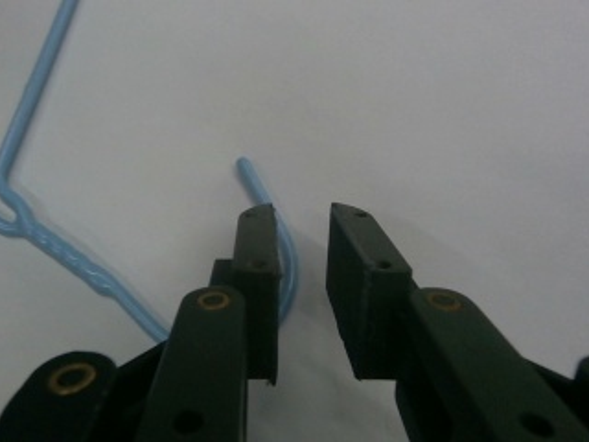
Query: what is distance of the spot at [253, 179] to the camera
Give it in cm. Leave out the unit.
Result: 12.8
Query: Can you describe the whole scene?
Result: A black two-fingered gripper reaches in from the bottom over a plain, pale surface. A thin blue cord-like item lies on the left, with a twisted section and a curved end that passes behind the left finger. The rest of the surface is empty.
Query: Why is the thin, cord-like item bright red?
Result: It isn't red; the thin, cord-like item is light blue.
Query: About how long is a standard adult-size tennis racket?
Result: A standard adult tennis racket is about 27 inches, or 69 centimetres, long.
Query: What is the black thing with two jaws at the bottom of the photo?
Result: A robot gripper
